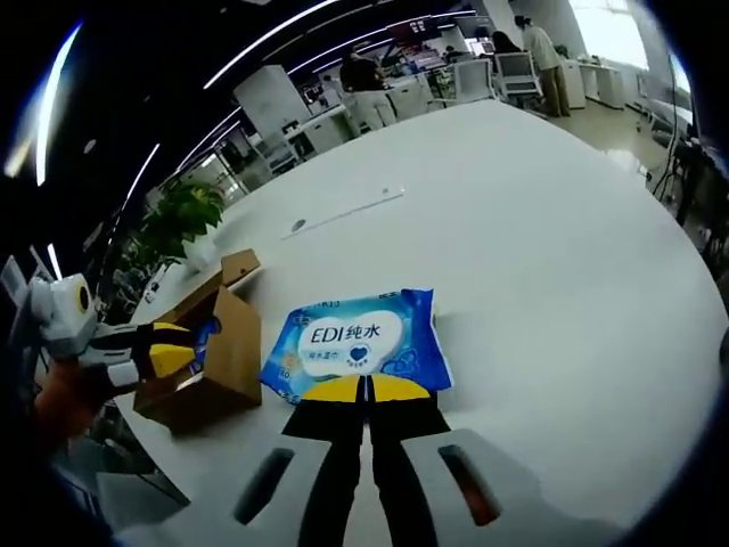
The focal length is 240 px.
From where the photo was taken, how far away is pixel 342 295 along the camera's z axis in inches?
12.37

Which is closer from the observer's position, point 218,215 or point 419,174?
point 419,174

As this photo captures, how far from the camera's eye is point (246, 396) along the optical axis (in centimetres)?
23.2

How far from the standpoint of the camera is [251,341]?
30.1 cm

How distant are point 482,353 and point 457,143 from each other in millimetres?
494

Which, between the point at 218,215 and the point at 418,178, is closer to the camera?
the point at 418,178

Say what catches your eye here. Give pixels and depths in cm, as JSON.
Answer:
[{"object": "table", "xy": [547, 228], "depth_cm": 23.5}, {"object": "shoe box", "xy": [212, 353], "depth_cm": 21.9}]

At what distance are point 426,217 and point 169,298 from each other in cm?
98.7

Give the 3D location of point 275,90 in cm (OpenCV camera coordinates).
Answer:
(-197.2, -389.1, 389.3)

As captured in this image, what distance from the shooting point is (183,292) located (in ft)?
2.169

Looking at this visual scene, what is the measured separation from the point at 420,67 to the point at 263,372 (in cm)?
313.2

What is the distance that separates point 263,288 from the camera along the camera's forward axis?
1.364 ft

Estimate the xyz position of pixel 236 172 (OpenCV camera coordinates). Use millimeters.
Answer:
(-3072, -2296, 4793)

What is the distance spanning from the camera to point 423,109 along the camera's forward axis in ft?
7.494

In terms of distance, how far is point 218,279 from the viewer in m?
0.447

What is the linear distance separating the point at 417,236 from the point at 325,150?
118.34 inches

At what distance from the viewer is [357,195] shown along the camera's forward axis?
0.498 meters

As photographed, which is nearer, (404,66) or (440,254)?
(440,254)
